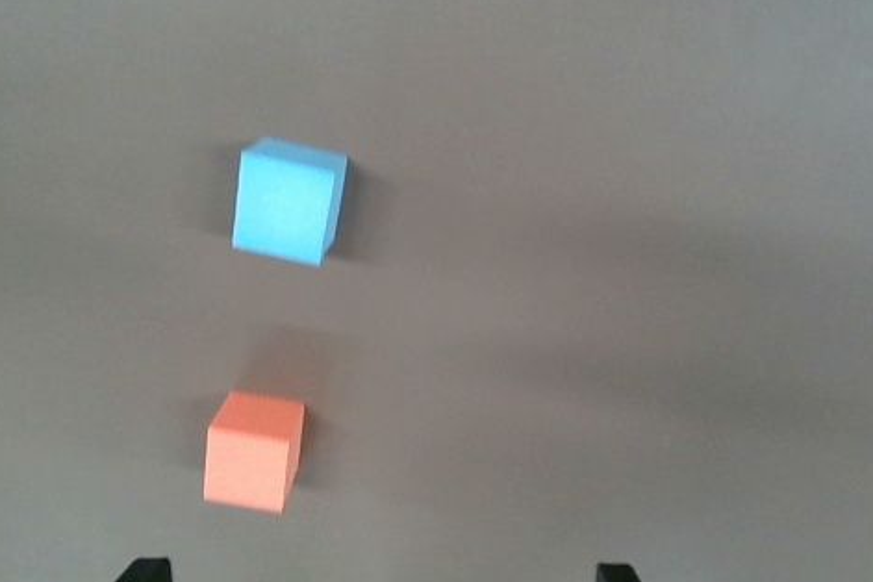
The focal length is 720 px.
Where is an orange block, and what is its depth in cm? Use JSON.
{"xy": [256, 451], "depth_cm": 52.4}
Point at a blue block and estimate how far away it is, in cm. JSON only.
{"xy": [290, 202], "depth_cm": 45.6}
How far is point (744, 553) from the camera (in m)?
0.629
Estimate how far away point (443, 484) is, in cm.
60.6
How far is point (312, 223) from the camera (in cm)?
46.1
